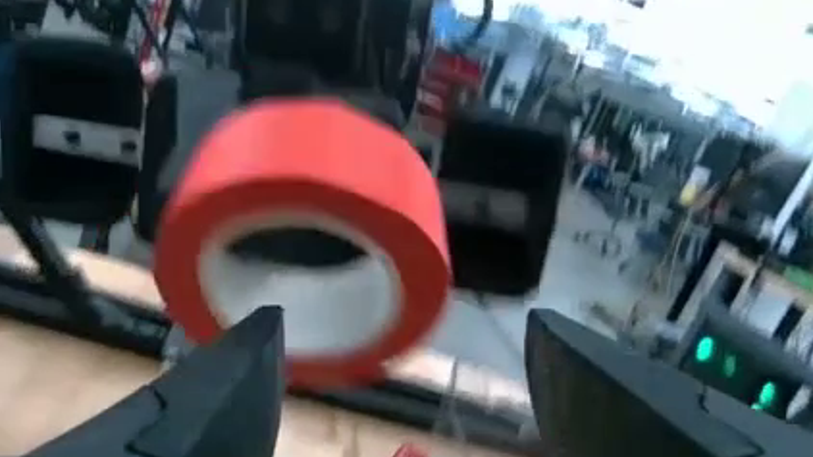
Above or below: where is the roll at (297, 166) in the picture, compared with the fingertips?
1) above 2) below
1
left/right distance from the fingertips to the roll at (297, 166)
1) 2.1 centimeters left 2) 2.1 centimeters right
1
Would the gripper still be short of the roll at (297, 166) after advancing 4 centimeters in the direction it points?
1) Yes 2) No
2
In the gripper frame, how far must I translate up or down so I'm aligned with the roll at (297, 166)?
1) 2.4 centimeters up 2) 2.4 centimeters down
1
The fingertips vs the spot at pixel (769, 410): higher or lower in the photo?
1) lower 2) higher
2
